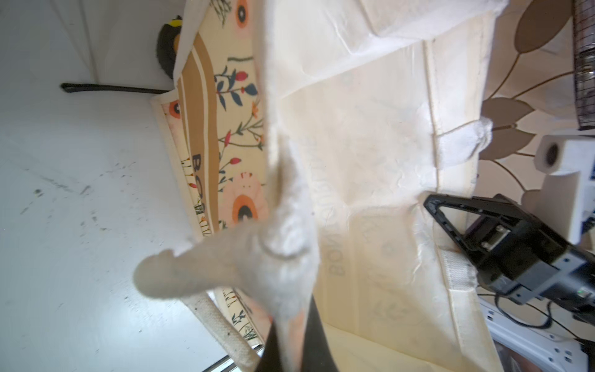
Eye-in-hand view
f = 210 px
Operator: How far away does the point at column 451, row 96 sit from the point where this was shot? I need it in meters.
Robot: 0.188 m.
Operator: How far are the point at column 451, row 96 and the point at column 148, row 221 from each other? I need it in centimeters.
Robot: 35.3 cm.
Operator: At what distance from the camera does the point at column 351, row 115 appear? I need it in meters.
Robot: 0.231 m.
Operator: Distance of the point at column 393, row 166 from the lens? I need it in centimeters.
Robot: 24.2 cm.
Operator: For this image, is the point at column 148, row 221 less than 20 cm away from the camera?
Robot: No.
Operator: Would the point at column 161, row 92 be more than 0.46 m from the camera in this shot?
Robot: No.
